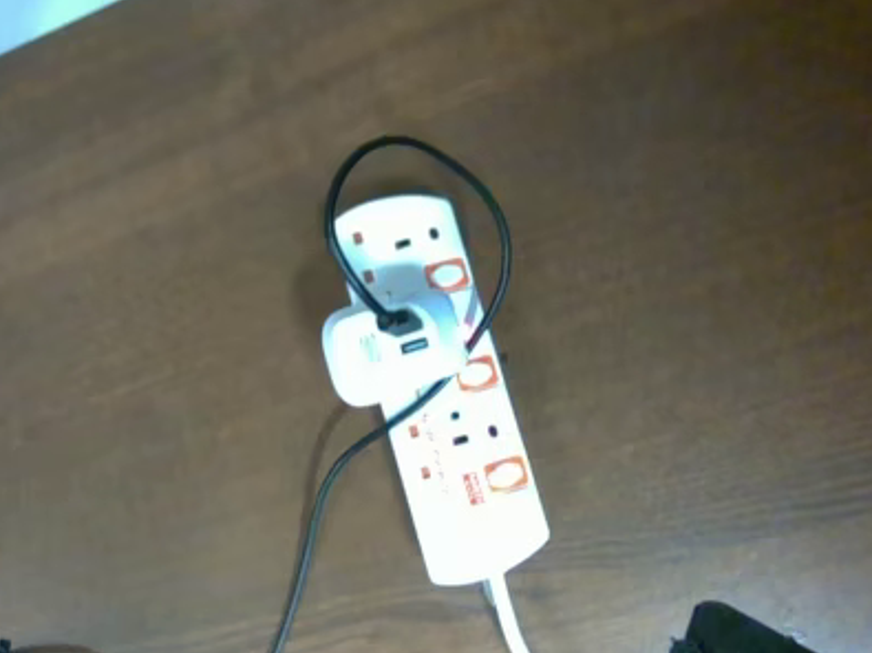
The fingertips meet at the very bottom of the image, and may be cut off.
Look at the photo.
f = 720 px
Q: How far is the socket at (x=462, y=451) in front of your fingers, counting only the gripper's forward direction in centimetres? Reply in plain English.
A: Still 24.8 cm.
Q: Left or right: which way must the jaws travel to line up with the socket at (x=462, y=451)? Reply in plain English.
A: Right, as far as I can tell.
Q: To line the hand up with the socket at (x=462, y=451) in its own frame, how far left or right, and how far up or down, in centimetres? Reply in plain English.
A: Move 5.9 cm right and 12.1 cm down.
